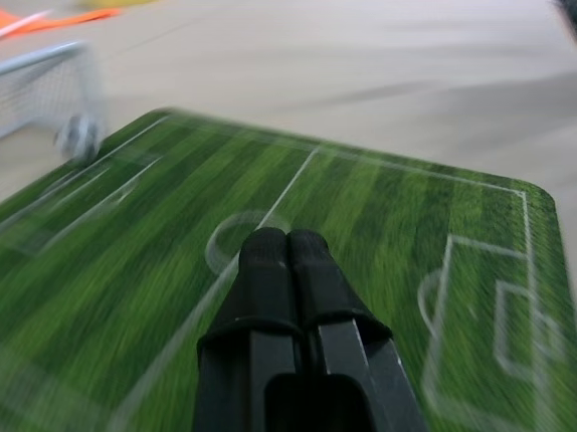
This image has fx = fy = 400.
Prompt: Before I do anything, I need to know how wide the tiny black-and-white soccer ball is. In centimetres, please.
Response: 2.3cm.

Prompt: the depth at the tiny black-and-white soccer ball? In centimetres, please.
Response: 20.7cm.

